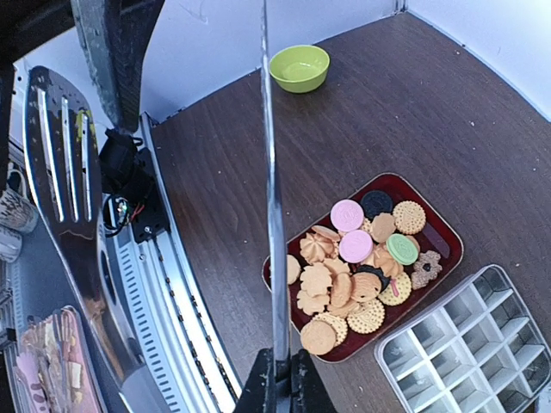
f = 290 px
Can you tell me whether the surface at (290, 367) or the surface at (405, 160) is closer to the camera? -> the surface at (290, 367)
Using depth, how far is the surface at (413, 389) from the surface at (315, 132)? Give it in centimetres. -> 41.0 cm
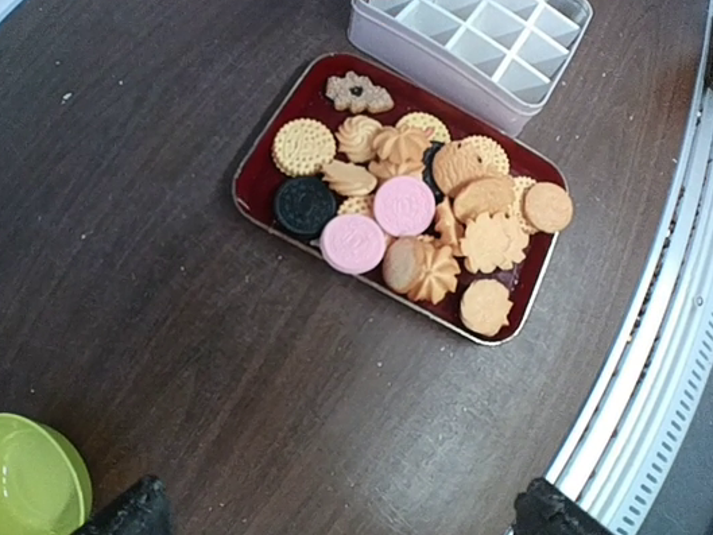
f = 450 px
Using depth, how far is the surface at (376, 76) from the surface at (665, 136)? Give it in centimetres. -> 32.5 cm
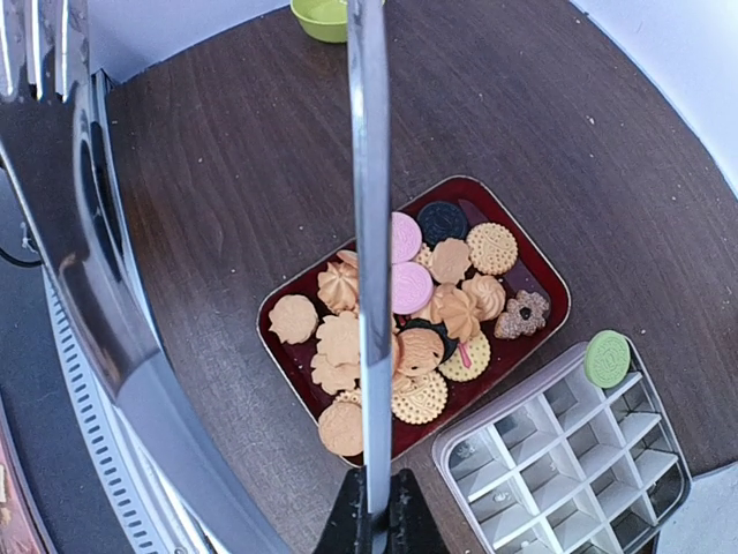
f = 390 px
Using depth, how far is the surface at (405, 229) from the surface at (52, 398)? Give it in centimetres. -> 40.1 cm
